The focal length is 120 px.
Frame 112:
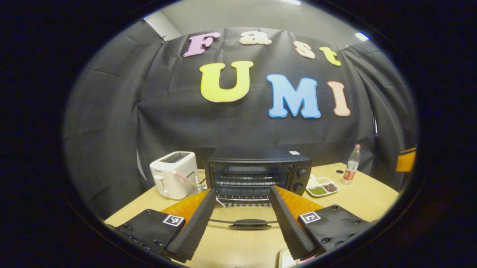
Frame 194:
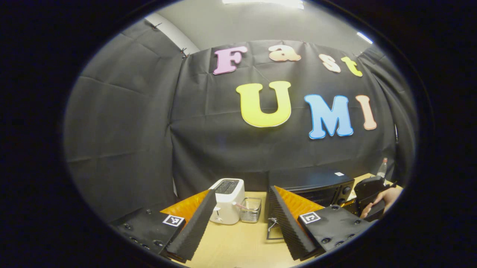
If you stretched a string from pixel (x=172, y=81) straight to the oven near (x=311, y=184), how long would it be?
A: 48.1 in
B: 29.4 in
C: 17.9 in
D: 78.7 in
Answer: A
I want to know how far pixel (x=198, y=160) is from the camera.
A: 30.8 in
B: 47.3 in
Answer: A
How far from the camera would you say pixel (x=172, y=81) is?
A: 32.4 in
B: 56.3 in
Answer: A
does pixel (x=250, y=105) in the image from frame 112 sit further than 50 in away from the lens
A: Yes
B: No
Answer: B
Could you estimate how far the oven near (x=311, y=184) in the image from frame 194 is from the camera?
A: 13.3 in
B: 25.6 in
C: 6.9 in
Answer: A
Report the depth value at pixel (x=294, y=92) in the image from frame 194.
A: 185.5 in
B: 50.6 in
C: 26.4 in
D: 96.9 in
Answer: C
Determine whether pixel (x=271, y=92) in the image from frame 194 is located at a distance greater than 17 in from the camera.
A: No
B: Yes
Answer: B
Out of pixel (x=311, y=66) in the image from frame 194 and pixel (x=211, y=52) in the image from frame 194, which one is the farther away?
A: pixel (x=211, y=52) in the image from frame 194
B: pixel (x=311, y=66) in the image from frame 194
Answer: A
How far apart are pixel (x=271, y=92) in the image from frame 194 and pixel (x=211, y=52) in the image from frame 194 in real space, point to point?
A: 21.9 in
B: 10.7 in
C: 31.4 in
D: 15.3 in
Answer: C
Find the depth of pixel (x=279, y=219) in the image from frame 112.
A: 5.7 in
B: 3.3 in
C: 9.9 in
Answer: B
